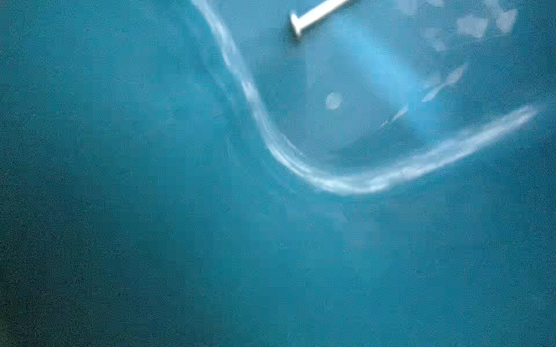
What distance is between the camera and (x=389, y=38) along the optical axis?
62 millimetres

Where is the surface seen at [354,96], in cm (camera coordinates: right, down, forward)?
(2.7, -2.6, 6.7)

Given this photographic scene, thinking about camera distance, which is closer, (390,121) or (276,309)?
(276,309)

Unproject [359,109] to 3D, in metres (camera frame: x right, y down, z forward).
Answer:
(0.029, -0.022, 0.068)

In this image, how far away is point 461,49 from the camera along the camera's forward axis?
0.060 meters

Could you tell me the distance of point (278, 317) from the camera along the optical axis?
0.042 metres

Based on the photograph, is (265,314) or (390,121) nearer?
(265,314)

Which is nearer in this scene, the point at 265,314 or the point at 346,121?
the point at 265,314

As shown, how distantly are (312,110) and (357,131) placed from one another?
0.059 feet

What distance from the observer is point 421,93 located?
0.067m

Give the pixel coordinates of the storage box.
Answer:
(336, 139)

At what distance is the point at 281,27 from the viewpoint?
2.36 inches

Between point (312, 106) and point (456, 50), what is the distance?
46 millimetres

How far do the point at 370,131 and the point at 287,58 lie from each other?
0.038 meters

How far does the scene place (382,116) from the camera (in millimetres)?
69

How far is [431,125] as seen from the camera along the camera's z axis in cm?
6.8

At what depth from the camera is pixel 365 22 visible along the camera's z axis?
0.061 m
